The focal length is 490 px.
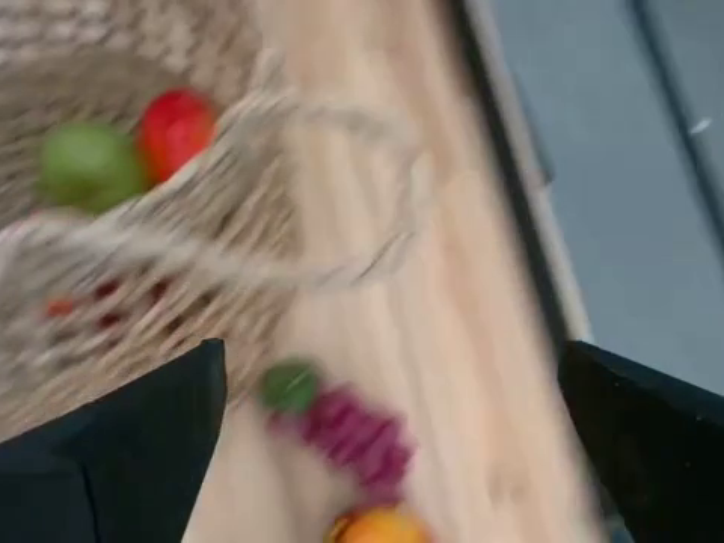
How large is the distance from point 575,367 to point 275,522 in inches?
14.52

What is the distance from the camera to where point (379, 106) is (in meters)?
0.486

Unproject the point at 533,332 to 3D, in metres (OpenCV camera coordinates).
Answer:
(0.160, 0.057, 0.458)

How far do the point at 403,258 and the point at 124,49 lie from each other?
300mm

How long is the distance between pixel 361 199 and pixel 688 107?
173.0 cm

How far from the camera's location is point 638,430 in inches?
3.24

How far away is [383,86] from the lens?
1.610ft

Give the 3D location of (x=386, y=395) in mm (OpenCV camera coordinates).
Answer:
(22, 109, 429)

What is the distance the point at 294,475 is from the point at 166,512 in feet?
1.171

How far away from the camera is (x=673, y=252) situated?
1563mm

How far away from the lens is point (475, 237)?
47.0 centimetres

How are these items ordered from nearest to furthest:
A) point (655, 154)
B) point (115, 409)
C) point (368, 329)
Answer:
point (115, 409)
point (368, 329)
point (655, 154)

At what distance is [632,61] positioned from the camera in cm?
168.6

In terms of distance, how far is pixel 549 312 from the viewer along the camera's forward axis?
0.466 m

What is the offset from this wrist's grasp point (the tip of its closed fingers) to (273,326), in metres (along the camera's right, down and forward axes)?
(-0.085, 0.028, 0.309)

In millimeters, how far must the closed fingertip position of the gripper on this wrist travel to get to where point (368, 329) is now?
331

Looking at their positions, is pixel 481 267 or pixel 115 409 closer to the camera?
pixel 115 409

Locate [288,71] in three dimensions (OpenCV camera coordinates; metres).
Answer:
(-0.072, -0.198, 0.480)

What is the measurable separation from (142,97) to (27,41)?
9.0cm

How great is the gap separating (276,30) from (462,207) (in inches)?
10.13

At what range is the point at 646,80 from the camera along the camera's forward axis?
1.677 metres

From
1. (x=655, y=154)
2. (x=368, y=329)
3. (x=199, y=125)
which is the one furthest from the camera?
(x=655, y=154)

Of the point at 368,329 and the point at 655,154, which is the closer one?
the point at 368,329

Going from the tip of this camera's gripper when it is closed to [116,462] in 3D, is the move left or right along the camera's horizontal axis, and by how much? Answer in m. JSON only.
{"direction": "left", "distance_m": 0.041}

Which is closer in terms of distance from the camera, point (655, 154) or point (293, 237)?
point (293, 237)

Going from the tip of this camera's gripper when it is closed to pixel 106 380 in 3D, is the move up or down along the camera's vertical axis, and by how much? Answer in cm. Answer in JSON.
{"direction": "down", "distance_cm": 5.2}

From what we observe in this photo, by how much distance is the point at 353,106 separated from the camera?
48.1 cm
